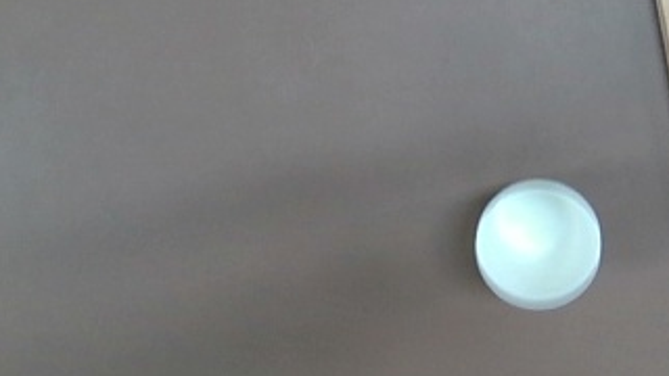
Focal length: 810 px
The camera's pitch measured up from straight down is 13°.
